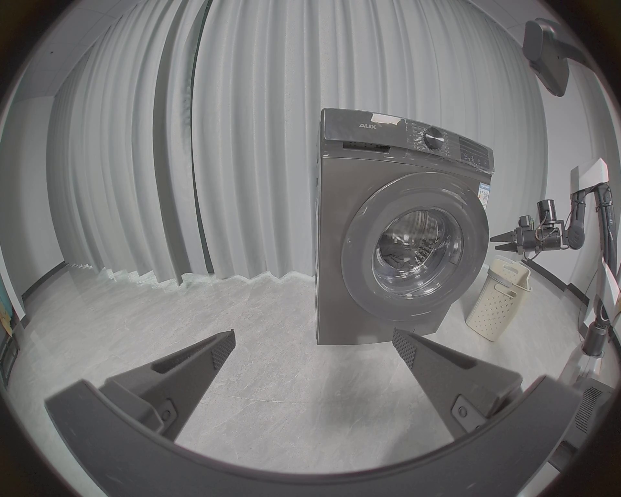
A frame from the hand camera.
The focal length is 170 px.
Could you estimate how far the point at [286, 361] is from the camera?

Looks like 0.598 metres.

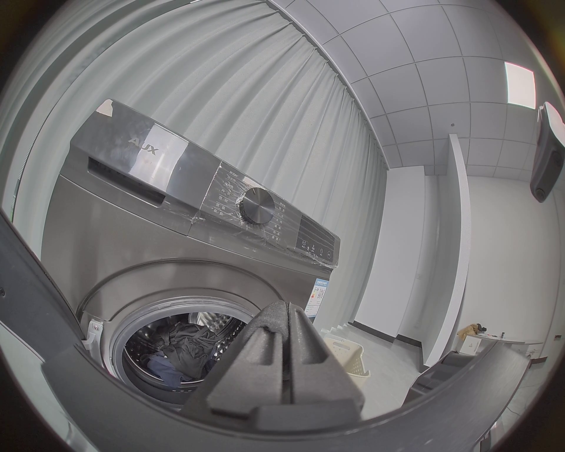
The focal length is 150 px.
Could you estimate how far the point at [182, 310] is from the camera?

Looks like 0.186 metres.

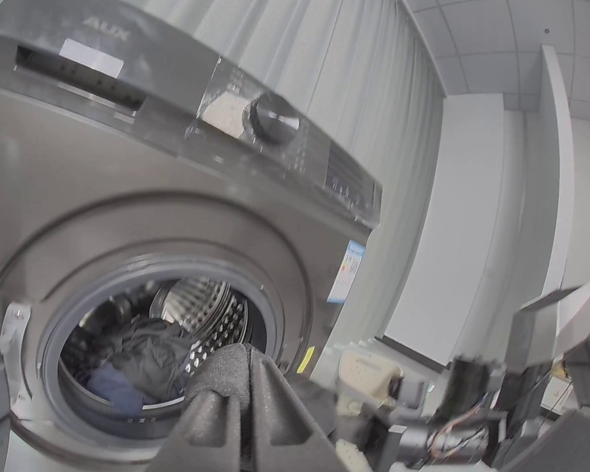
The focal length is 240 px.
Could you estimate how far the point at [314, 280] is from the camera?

Looks like 0.368 metres.

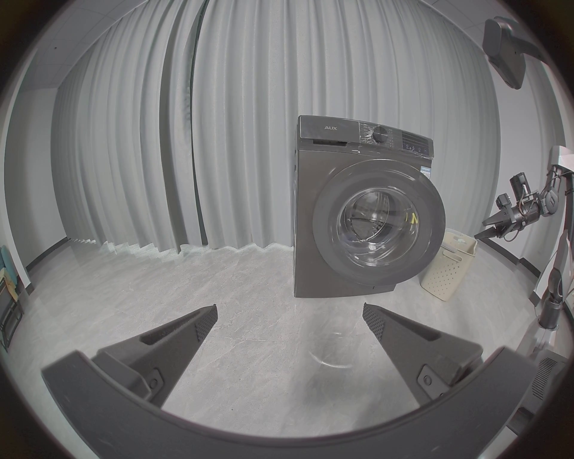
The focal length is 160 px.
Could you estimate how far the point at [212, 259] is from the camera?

Looks like 1.128 metres.

